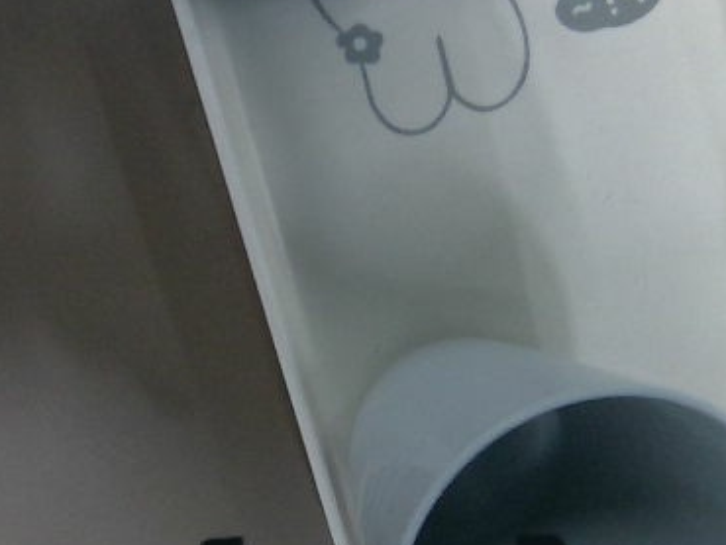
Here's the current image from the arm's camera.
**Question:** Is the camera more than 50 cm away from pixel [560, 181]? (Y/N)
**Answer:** N

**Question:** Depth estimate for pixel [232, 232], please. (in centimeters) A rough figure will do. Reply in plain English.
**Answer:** From where the picture was taken, pixel [232, 232] is about 22 cm away.

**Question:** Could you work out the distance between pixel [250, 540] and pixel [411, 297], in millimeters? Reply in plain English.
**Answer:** A string stretched from pixel [250, 540] to pixel [411, 297] would measure 73 mm.

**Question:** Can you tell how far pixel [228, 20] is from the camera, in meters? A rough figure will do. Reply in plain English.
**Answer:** Along the camera's viewing axis, pixel [228, 20] is 0.21 m out.

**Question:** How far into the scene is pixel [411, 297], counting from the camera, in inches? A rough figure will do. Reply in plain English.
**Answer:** The depth of pixel [411, 297] is 9 in.

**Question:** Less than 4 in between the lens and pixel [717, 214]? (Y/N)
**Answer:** N

